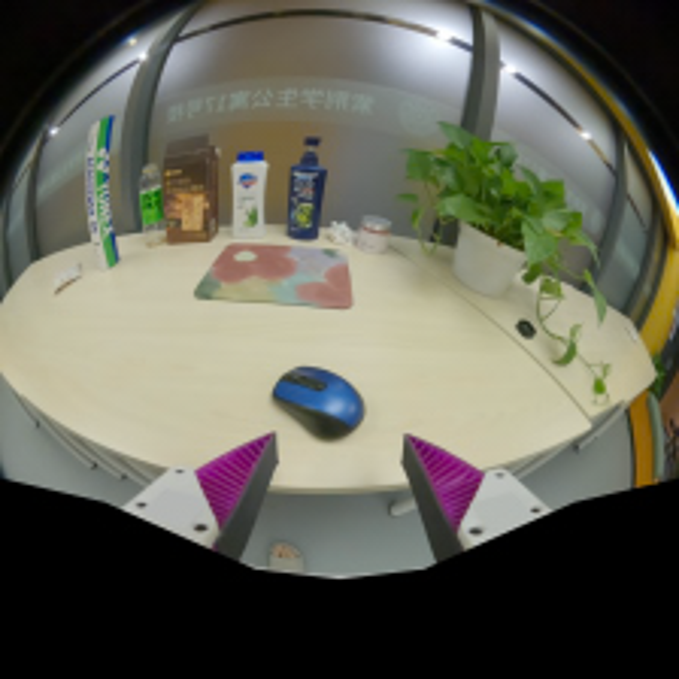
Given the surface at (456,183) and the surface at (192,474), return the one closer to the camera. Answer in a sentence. Depth-wise, of the surface at (456,183) and the surface at (192,474), the nearer is the surface at (192,474).
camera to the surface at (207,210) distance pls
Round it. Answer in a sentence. The distance from the camera to the surface at (207,210) is 47 cm.
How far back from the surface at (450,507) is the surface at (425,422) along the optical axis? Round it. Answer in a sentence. The additional distance from the camera to the surface at (425,422), beyond the surface at (450,507), is 19 cm.
